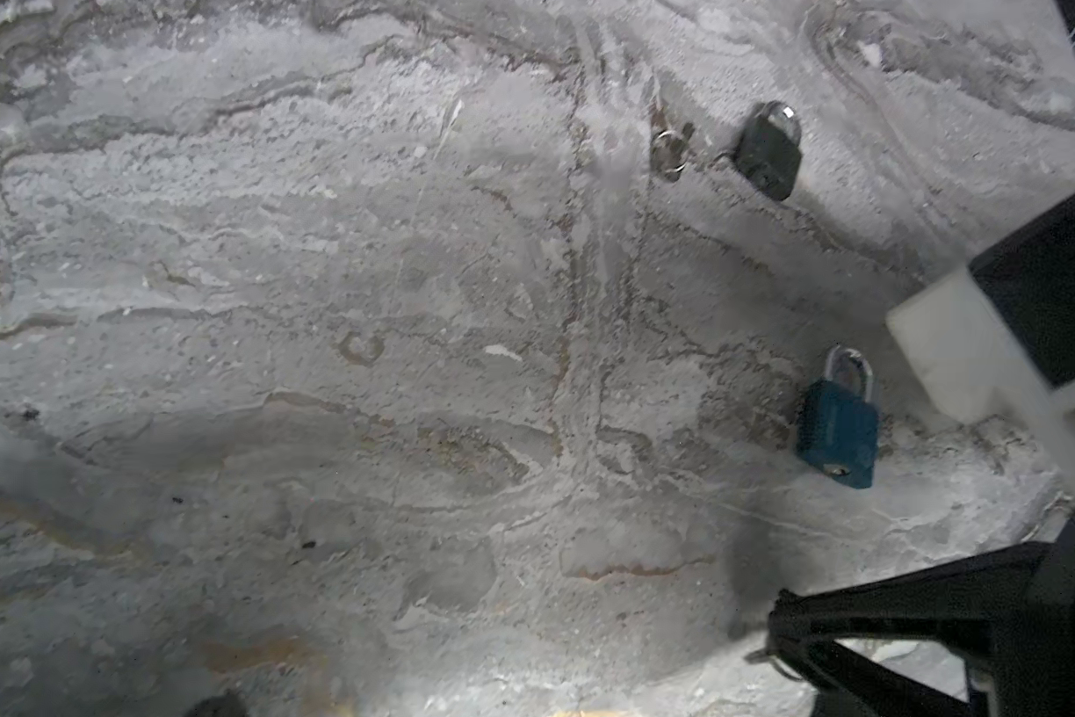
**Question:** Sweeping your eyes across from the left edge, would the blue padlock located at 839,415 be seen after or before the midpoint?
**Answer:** after

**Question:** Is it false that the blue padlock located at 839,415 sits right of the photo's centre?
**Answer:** no

